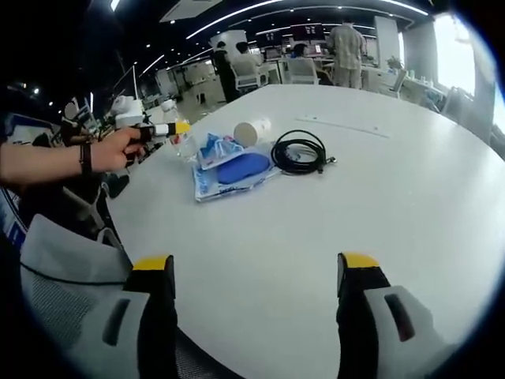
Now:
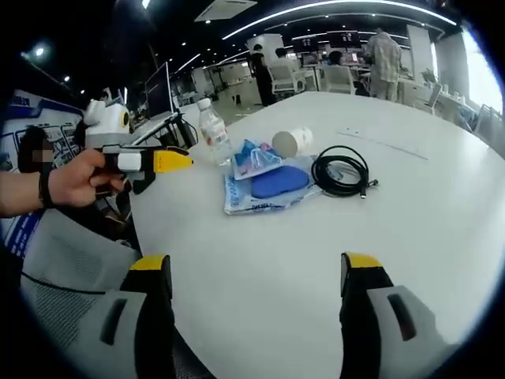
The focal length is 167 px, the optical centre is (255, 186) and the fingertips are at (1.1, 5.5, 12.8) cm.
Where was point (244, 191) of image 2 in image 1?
[211, 179]
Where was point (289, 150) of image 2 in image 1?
[249, 139]
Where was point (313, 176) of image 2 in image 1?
[273, 159]
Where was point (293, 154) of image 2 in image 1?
[253, 142]
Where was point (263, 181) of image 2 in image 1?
[228, 168]
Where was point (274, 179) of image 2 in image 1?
[238, 165]
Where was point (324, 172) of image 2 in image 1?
[283, 155]
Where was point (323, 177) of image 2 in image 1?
[282, 159]
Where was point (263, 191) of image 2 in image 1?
[229, 177]
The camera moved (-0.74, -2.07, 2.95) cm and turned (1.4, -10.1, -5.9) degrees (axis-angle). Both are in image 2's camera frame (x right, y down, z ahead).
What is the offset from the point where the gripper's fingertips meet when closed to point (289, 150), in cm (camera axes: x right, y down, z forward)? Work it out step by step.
Match in image 1: (249, 139)
Lens distortion: small
Without the rotation = (249, 139) rotated by (-1.4, 10.1, 5.9) degrees = (283, 144)
Disparity in x = 283 − 289 = -6 px, too small to triangulate
Depth ≈ 34.8 cm
Right of the camera ≈ 7.3 cm
Down from the camera ≈ -7.7 cm
From the fingertips = (right, down, depth) − fingertips = (7.3, -7.7, 34.8) − (1.1, 5.5, 12.8) = (6.2, -13.2, 22.0) cm
Would closing now pinch that exact spot? no
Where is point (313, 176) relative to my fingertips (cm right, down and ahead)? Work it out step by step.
Match in image 1: (273, 159)
Lens distortion: small
Without the rotation = (273, 159) rotated by (-1.4, 10.1, 5.9) degrees = (306, 166)
Disparity in y = 166 − 176 = -10 px
Pixels from centre = 166 − 186 = -20 px
Depth = (focal length × move down − pixels from centre × move ahead) / disparity = (167 × (-2.07) − (-20) × 2.95) / (-10) = (-345.69 − (-59)) / (-10) = -286.69 / (-10) = 28.7 cm
Right of the camera ≈ 10.5 cm
Down from the camera ≈ -1.8 cm
From the fingertips = (right, down, depth) − fingertips = (10.5, -1.8, 28.7) − (1.1, 5.5, 12.8) = (9.4, -7.3, 15.9) cm
Would closing now pinch that exact spot? no
